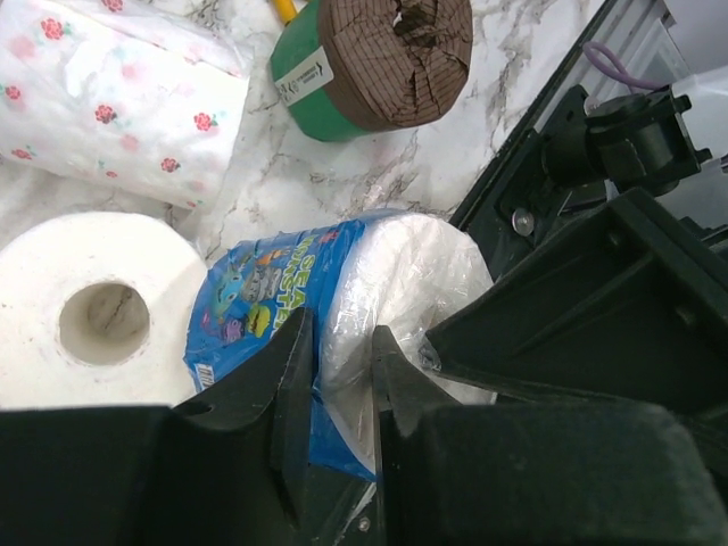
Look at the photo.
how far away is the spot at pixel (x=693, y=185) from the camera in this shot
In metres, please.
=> 0.62 m
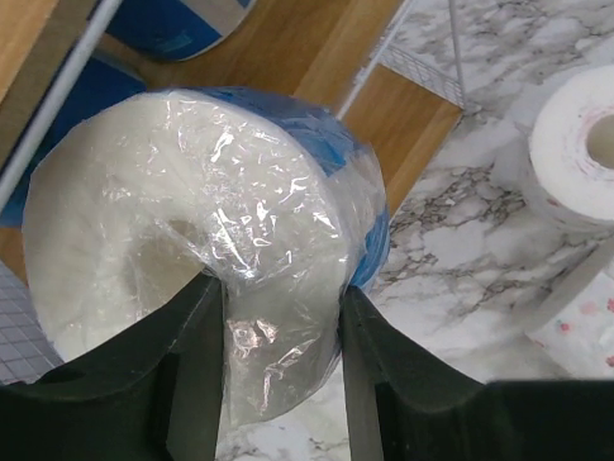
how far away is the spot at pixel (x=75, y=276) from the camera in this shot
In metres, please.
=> 0.14 m
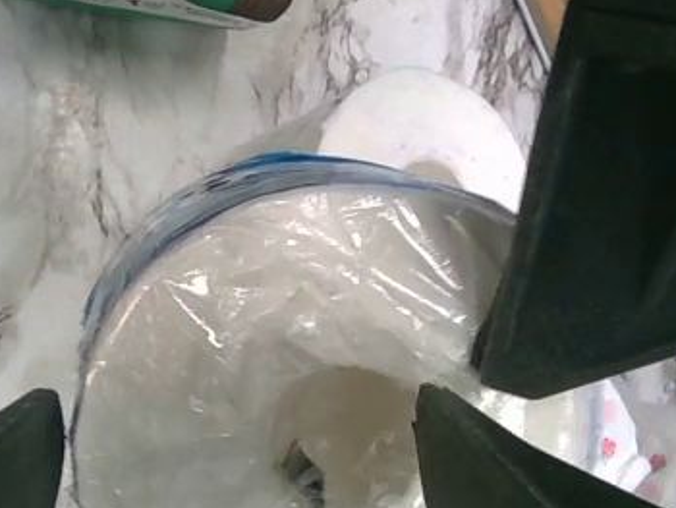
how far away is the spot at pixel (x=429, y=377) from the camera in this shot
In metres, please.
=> 0.15 m
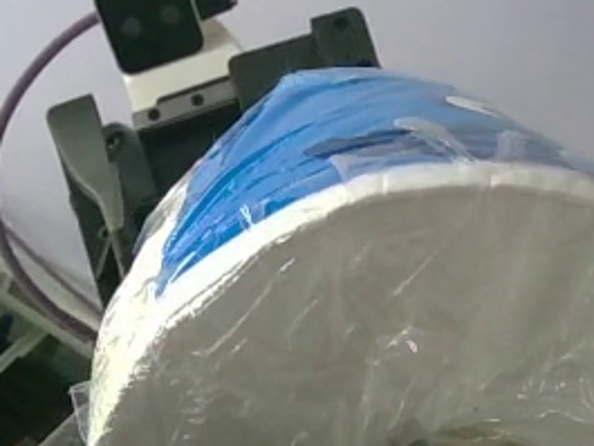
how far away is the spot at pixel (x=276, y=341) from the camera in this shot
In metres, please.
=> 0.11 m
